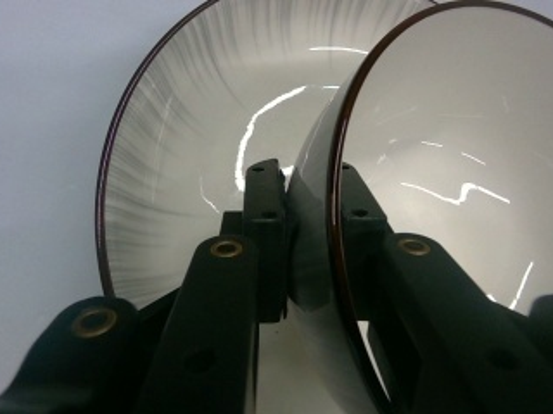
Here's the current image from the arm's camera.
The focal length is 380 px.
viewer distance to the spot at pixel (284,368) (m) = 0.110
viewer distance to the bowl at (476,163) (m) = 0.123
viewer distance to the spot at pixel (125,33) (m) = 0.139
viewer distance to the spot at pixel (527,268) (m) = 0.116
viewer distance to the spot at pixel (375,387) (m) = 0.064
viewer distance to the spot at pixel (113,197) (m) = 0.093
